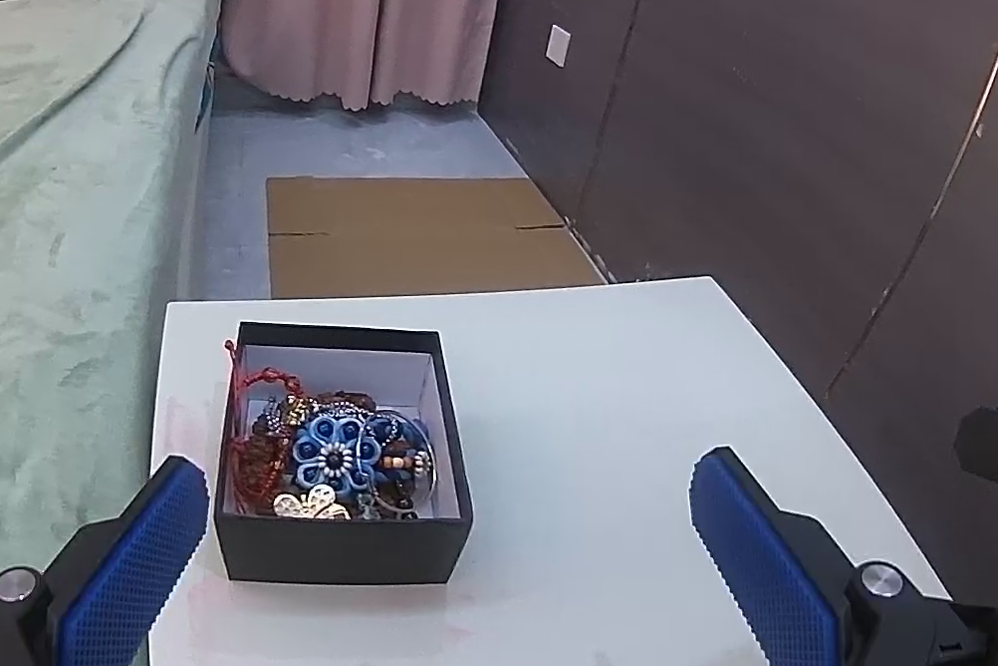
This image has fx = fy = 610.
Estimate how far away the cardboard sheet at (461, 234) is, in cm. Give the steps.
True size: about 67.6 cm
Edges: (269, 238), (570, 233)
Size in the image = sqrt((570 - 269)^2 + (238 - 233)^2) = 301 px
Depth = focal length * true size / size in the image = 610 * 67.6 / 301 = 137.0 cm
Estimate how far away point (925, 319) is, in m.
0.58
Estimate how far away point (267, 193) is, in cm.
135.6
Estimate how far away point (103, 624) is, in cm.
6.5
